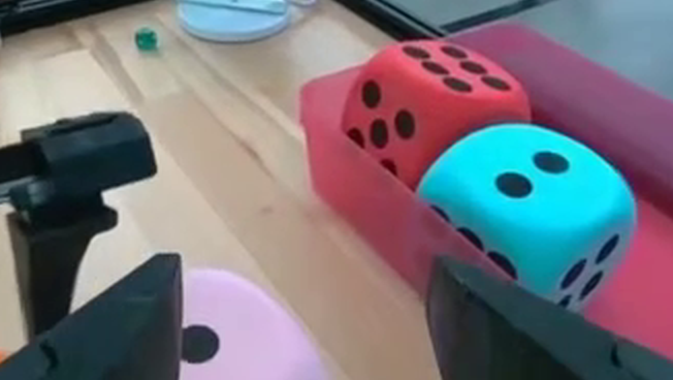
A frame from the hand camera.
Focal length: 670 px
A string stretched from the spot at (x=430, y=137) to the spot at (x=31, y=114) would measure 30.3 cm.
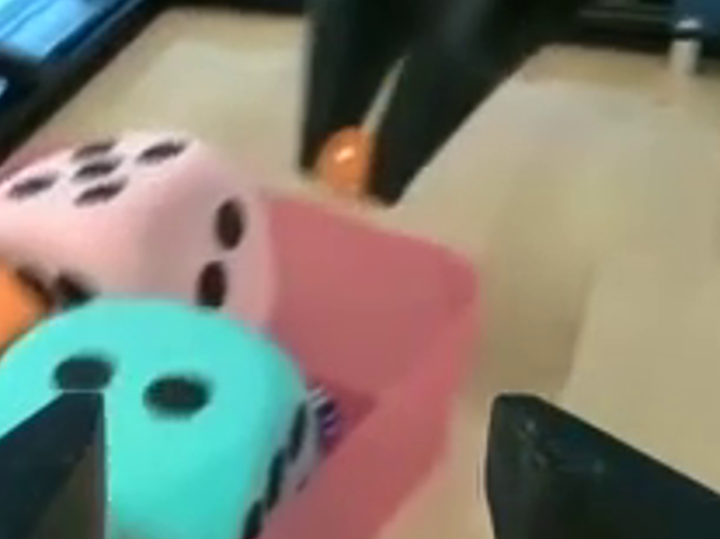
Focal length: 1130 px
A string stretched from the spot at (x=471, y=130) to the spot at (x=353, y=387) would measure 21.2 cm.
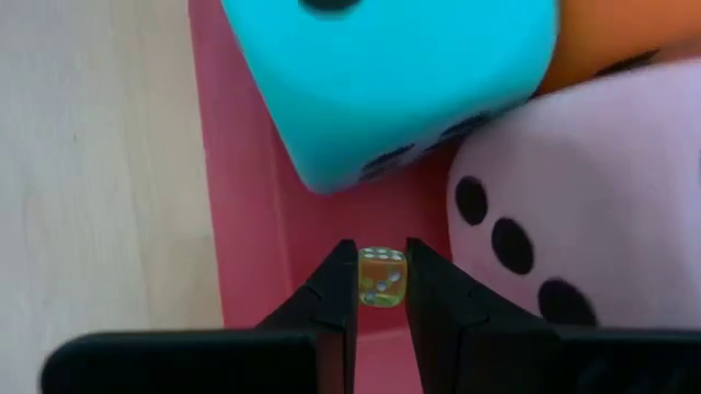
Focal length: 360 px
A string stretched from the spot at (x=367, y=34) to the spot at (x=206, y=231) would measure 11.4 cm.
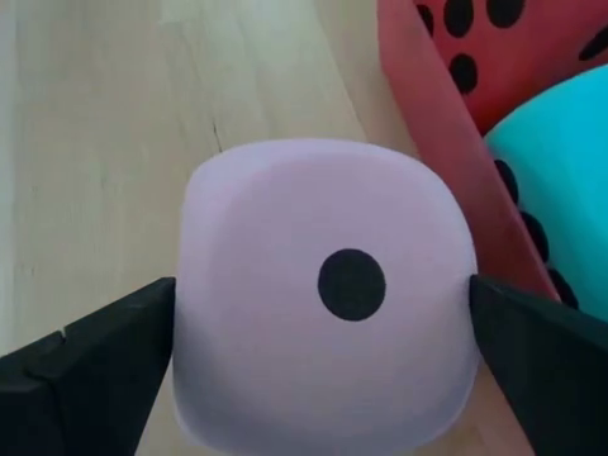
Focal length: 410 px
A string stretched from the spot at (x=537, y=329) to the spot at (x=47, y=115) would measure 23.6 cm.
